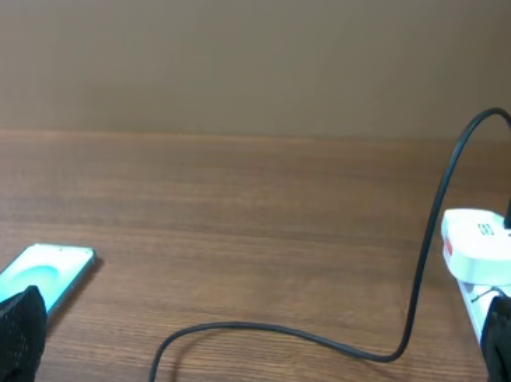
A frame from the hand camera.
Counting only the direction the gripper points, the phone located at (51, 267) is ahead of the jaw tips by 23.1 cm.
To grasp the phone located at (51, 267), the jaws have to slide left.
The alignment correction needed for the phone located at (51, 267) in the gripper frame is 18.2 cm to the left and 17.7 cm down.
